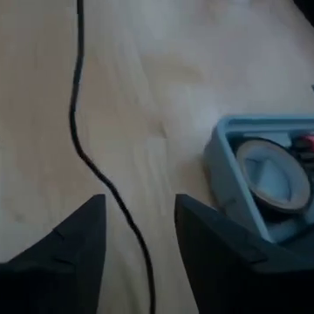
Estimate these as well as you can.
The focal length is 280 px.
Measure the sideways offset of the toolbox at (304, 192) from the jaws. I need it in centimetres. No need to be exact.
right by 8
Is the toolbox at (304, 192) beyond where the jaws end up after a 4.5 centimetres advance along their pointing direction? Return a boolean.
false
